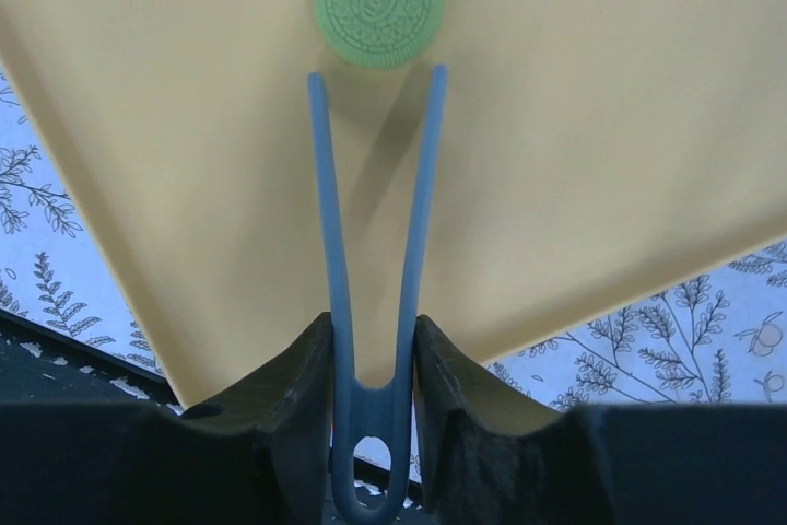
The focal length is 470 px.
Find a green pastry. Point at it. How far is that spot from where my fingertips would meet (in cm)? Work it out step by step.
Where the fingertips would meet: at (374, 326), depth ≈ 14.9 cm
Green pastry: at (379, 27), depth ≈ 15.9 cm
Ahead = object depth - fingertip depth = 15.9 - 14.9 = 1.0 cm
Right of the fingertips ≈ 0.2 cm
Down from the fingertips ≈ -9.9 cm
Distance = √(ahead² + right² + down²) = √(1.0² + 0.2² + (-9.9)²) = 10.0 cm
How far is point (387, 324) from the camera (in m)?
0.182
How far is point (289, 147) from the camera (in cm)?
17.3
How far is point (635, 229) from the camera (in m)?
0.176
